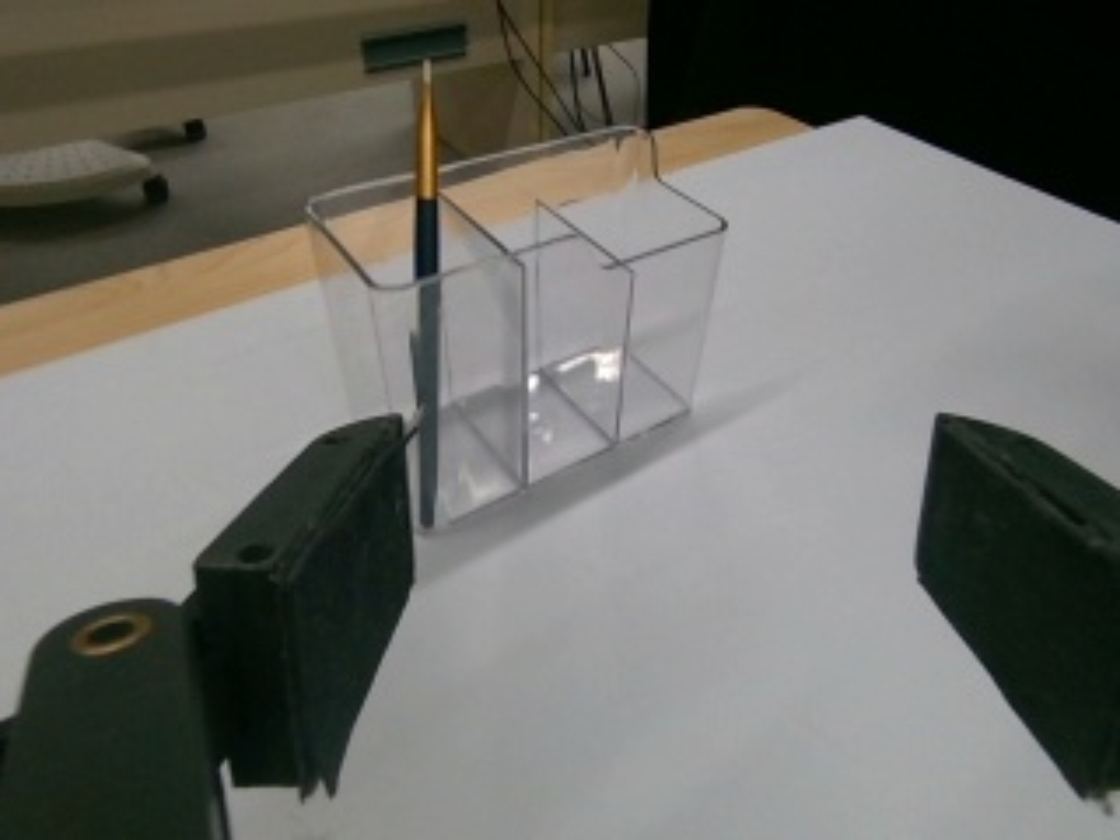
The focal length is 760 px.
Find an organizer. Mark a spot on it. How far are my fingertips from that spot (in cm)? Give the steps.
Where the fingertips would meet: at (654, 463), depth ≈ 11.2 cm
Organizer: at (572, 285), depth ≈ 23.0 cm
Forward = object depth - fingertip depth = 23.0 - 11.2 = 11.8 cm
Right of the fingertips ≈ -1.4 cm
Down from the fingertips ≈ -4.7 cm
Straight-line distance = √(forward² + right² + down²) = √(11.8² + (-1.4)² + (-4.7)²) = 12.8 cm
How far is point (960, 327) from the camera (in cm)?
37.3
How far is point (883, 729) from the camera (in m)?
0.22
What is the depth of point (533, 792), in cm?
20.0
